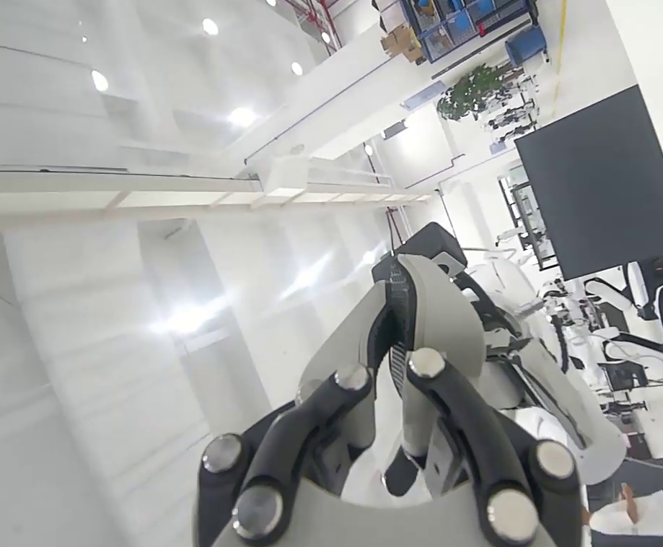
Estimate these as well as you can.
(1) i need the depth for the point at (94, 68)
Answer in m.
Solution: Estimated at 3.206 metres.
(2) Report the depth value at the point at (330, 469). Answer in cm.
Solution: I'd estimate 8.1 centimetres.
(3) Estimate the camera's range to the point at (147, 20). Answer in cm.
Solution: Depth: 363.6 centimetres.
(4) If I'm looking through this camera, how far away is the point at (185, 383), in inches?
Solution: Close to 124.6 inches.
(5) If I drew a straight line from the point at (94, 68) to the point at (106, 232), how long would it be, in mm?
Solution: I'd say 1488 millimetres.
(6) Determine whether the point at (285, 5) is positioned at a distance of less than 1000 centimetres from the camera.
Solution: yep
